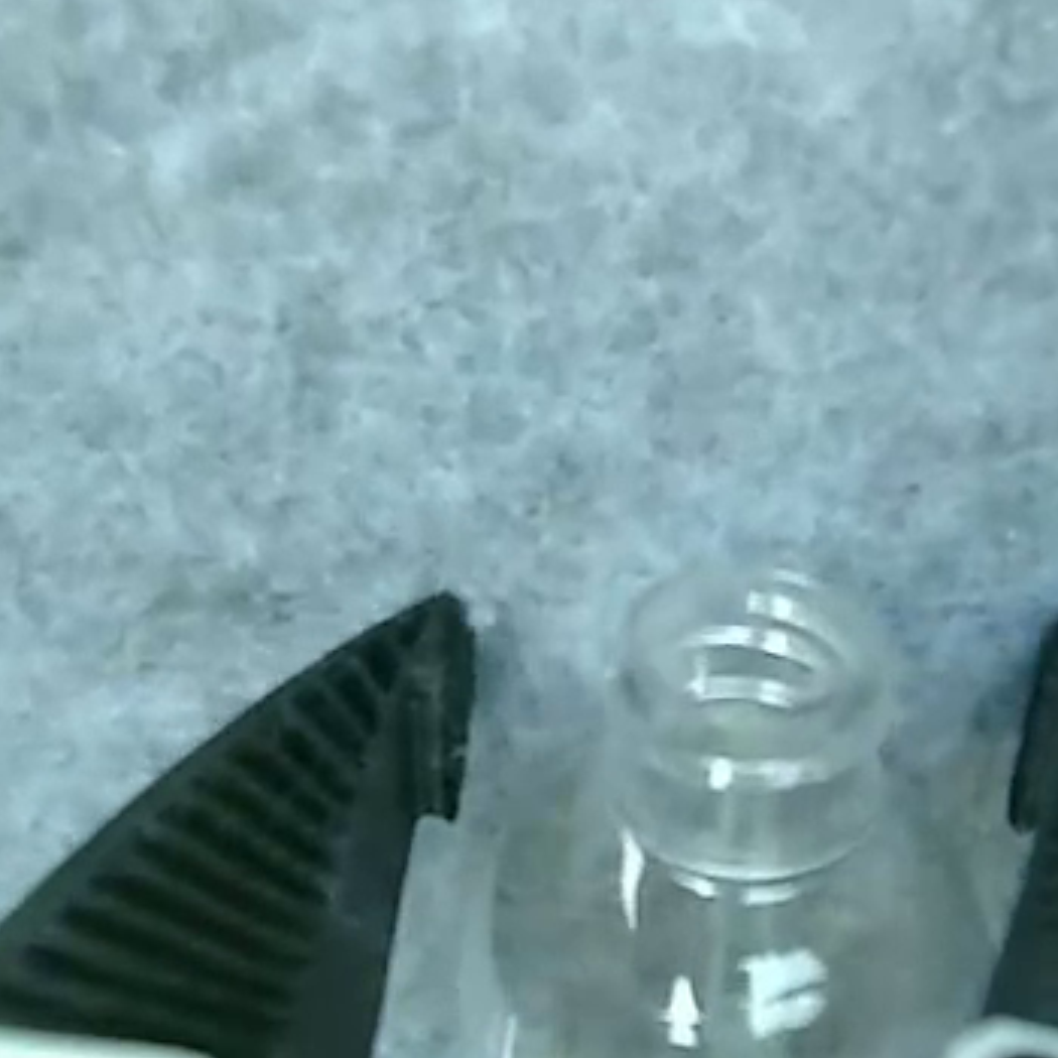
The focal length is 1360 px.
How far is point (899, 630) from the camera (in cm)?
11.4
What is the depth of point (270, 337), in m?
0.104
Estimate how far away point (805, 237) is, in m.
0.099
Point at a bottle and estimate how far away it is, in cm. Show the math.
Position in the image: (754, 814)
Opposite edges: (503, 840), (938, 840)
Span in pixels = 938 - 503 = 435 px
Actual span ~ 3.8 cm
Distance = focal length * actual span / span in pixels = 1360 * 3.8 / 435 = 11.9 cm
